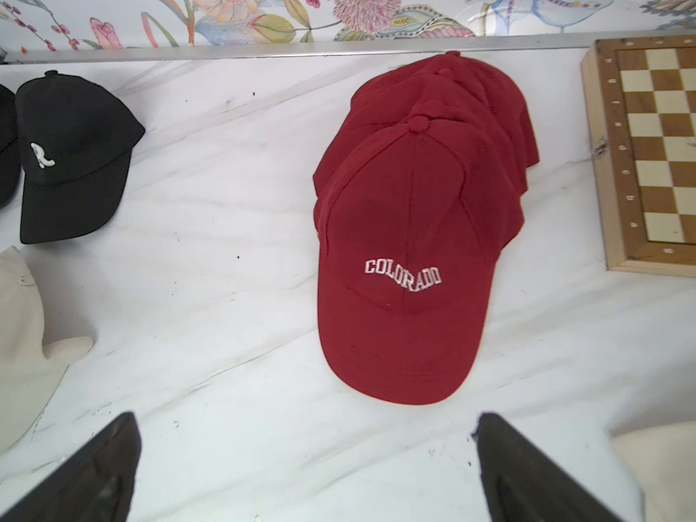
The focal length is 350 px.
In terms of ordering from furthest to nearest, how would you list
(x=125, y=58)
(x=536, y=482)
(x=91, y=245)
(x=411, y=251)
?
1. (x=125, y=58)
2. (x=91, y=245)
3. (x=411, y=251)
4. (x=536, y=482)

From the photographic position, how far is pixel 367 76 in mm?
459

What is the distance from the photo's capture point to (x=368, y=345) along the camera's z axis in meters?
0.336

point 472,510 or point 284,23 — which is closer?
point 472,510

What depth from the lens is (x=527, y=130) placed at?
1.267 feet

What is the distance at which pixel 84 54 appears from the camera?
55.4 centimetres

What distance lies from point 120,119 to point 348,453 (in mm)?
468

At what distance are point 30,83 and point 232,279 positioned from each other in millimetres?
371

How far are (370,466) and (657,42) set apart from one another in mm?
506

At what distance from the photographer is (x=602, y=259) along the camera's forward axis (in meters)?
0.371

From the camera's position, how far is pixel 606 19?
457 mm

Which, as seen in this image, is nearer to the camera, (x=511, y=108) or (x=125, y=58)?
(x=511, y=108)

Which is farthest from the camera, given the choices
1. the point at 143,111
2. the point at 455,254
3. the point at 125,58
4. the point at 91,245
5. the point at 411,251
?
the point at 125,58

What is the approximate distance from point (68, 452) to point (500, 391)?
0.457 meters

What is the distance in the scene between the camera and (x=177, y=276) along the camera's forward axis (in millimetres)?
401

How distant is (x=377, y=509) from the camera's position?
1.073ft

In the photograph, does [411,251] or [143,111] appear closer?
[411,251]

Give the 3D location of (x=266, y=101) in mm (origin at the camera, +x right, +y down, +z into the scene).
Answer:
(-116, -210, 462)

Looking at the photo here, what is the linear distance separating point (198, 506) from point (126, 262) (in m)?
0.273

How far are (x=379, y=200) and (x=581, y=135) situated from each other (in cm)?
28.3

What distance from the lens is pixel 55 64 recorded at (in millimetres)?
528

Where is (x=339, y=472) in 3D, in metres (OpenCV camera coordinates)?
(-0.010, 0.185, 0.336)

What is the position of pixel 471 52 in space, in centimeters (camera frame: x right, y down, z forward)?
(15.8, -25.4, 45.7)
